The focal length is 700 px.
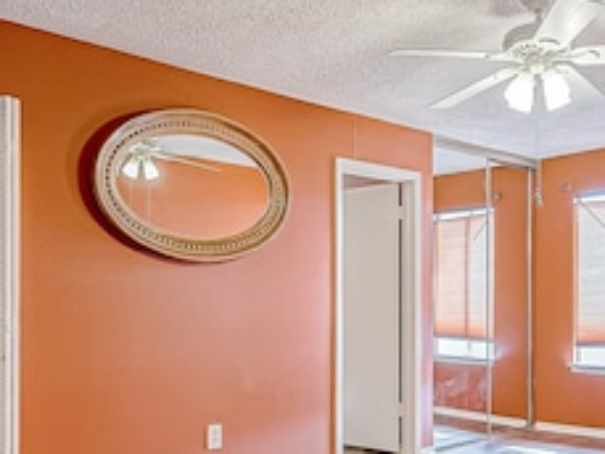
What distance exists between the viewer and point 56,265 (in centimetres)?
362

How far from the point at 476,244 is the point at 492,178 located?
67 cm

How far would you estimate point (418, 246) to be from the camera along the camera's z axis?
17.7 feet

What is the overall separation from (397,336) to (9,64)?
10.7ft

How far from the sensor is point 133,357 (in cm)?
385

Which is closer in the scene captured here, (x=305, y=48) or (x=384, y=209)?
(x=305, y=48)

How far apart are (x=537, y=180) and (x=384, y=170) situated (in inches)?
87.4

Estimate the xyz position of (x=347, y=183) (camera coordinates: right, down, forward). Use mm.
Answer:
(368, -322, 5726)

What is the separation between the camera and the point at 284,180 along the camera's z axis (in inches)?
178

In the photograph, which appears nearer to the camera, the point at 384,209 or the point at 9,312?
the point at 9,312

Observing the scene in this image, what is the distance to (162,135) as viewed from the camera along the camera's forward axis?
4.04 m

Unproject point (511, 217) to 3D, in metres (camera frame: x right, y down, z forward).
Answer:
(2.06, -0.06, 6.95)

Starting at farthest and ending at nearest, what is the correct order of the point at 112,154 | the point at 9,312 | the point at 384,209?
1. the point at 384,209
2. the point at 112,154
3. the point at 9,312

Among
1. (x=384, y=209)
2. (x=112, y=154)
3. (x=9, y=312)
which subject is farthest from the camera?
(x=384, y=209)

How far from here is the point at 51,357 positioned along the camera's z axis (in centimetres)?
354

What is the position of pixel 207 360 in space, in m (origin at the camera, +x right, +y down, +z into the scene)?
(-0.57, 0.81, 4.16)

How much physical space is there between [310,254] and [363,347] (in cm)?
121

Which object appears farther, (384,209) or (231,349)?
(384,209)

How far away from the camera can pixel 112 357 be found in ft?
12.3

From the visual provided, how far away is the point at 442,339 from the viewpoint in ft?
23.8

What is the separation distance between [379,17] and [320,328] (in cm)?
215

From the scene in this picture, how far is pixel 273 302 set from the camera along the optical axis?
4.53m

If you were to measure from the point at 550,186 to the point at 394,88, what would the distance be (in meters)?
2.78
